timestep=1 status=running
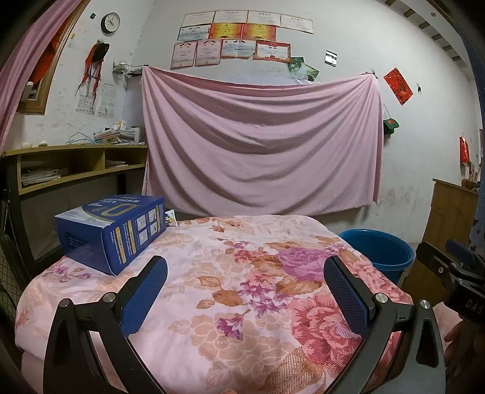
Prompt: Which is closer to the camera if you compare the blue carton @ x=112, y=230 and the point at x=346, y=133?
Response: The blue carton @ x=112, y=230.

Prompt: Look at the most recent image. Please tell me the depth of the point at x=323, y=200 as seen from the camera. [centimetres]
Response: 126.0 centimeters.

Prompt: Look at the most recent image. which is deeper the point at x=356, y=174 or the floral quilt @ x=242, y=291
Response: The point at x=356, y=174.

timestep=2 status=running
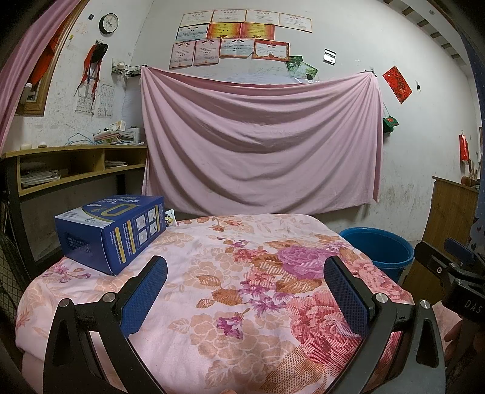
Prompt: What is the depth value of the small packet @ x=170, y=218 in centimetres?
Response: 41.2 centimeters.

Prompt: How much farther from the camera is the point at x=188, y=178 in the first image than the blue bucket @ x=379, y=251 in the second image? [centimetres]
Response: 68.1 centimeters.

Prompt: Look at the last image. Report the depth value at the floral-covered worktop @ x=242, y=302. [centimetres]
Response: 18.6 centimeters.

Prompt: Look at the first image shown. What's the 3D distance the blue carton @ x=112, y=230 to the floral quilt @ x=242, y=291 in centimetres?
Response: 18.5 centimeters.

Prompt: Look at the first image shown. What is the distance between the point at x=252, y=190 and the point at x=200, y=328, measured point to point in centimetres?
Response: 113.6 centimeters.

